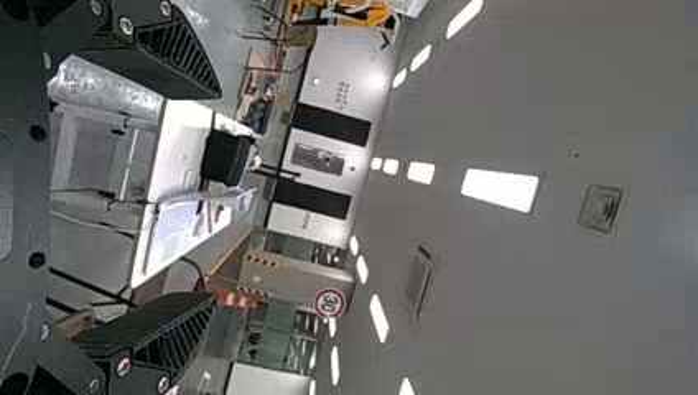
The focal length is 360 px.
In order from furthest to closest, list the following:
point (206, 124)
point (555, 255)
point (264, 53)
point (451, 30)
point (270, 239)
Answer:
point (270, 239) → point (451, 30) → point (264, 53) → point (555, 255) → point (206, 124)

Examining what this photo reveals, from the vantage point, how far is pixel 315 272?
24.555ft

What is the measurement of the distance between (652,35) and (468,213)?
1.94 meters

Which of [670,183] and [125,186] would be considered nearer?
[670,183]

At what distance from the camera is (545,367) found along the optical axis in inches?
80.62

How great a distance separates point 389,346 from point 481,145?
9.374 ft

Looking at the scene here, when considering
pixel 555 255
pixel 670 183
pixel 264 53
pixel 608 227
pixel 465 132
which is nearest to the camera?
pixel 670 183

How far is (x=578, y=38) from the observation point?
8.215 feet

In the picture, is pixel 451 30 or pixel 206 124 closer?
pixel 206 124

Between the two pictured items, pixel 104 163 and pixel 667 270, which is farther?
pixel 104 163

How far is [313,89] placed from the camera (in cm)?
927.3

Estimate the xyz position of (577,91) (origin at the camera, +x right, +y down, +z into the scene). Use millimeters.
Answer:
(1530, -705, 2381)

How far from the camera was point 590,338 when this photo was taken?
1.81 m

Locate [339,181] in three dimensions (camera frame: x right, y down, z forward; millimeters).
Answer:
(-265, -372, 9577)

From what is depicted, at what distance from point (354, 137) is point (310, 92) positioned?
5.353 feet

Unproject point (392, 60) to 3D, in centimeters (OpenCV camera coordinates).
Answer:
(112.6, -357.9, 936.4)

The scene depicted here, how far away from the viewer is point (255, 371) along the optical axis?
33.107 feet

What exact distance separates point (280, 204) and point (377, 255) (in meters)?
4.00

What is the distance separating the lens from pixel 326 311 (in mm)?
5460

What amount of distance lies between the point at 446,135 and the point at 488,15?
1.48 meters

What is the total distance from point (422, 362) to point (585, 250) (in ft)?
7.40

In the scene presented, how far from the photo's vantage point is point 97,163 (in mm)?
1867

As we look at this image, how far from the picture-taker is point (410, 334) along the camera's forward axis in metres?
4.10
